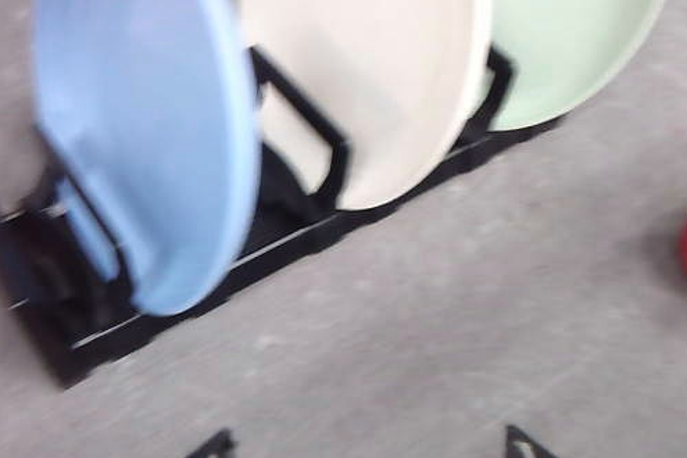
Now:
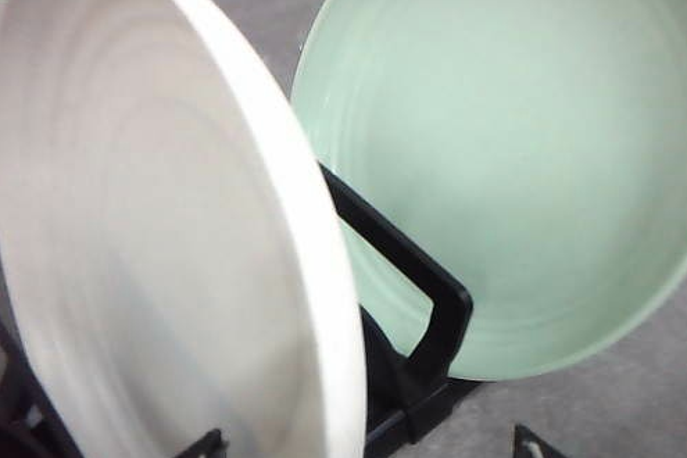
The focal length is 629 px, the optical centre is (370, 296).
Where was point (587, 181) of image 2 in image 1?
[582, 9]
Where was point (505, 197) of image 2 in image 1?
[532, 23]
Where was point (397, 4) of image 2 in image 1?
out of view
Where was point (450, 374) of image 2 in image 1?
[491, 128]
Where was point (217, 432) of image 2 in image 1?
on the gripper
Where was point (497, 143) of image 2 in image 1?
out of view
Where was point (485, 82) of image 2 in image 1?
out of view
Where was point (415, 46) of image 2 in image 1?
out of view
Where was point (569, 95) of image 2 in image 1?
out of view
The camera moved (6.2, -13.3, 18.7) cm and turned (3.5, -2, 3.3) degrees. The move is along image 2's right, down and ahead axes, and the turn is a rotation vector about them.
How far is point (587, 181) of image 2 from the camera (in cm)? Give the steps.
In image 1: (582, 9)
Lens distortion: small
Corrected for the turn = (582, 9) rotated by (-3.5, 2, -3.3) degrees = (585, 39)
Disparity in y = 39 − 181 = -142 px
Pixels from centre = 39 − 296 = -257 px
Depth = (focal length × move down − pixels from centre × move ahead) / disparity = (629 × (-13.3) − (-257) × 18.7) / (-142) = (-8365.7 − (-4805.9)) / (-142) = -3559.8 / (-142) = 25.1 cm
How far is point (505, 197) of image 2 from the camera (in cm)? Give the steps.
In image 1: (532, 23)
Lens distortion: small
Corrected for the turn = (532, 23) rotated by (-3.5, 2, -3.3) degrees = (537, 56)
Disparity in y = 56 − 197 = -141 px
Pixels from centre = 56 − 296 = -240 px
Depth = (focal length × move down − pixels from centre × move ahead) / disparity = (629 × (-13.3) − (-240) × 18.7) / (-141) = (-8365.7 − (-4488)) / (-141) = -3877.7 / (-141) = 27.5 cm
